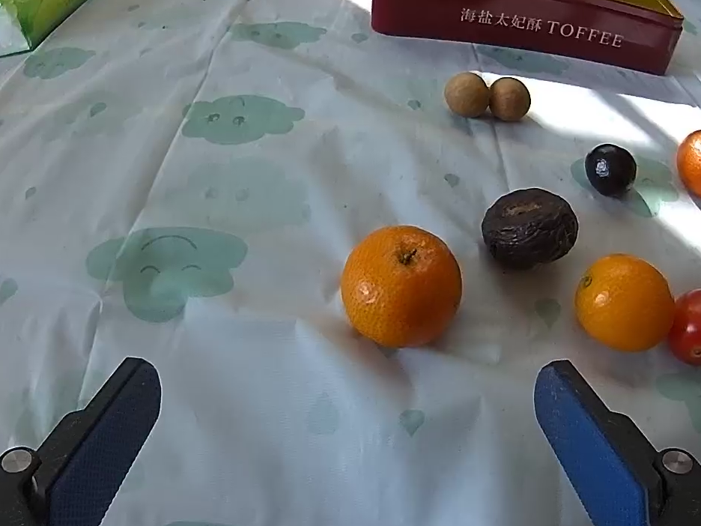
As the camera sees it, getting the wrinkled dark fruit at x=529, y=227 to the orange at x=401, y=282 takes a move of 1.9 inches left, 0.7 inches down and 0.6 inches back.
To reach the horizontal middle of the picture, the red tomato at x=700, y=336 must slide left.
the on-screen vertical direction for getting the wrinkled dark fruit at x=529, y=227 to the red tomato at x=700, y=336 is down
